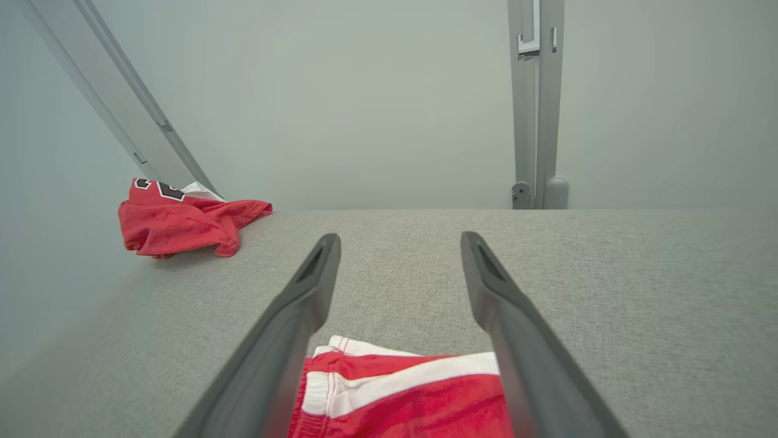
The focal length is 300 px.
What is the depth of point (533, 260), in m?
0.28
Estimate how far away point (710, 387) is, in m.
0.16
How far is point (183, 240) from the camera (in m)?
0.41
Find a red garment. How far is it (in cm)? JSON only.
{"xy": [174, 222], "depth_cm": 40.6}
